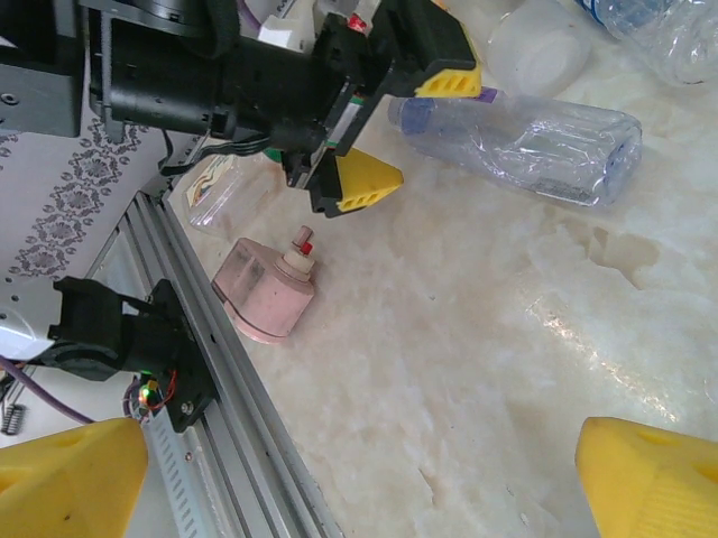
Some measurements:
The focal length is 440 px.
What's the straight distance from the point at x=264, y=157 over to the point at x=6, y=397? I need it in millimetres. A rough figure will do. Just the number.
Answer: 759
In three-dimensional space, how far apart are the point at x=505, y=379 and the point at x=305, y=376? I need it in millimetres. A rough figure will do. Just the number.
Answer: 178
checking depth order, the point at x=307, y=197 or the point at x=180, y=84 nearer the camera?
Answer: point at x=180, y=84
